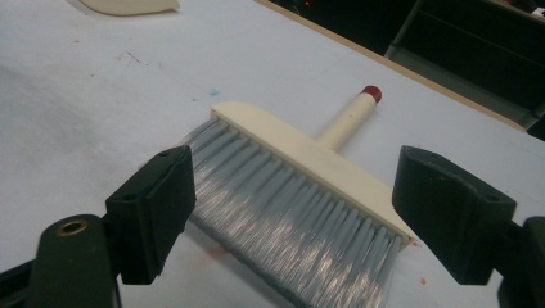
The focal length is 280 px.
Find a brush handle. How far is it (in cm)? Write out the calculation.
Position in the image: (341, 128)
Opposite edges: (343, 111), (359, 126)
Apparent size = √((359 - 343)² + (126 - 111)²) = 22 px
True size ≈ 2.0 cm
Distance = focal length · true size / apparent size = 280 · 2.0 / 22 = 25.5 cm
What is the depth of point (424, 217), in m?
0.082
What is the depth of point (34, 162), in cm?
16.0
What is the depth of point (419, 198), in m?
0.084
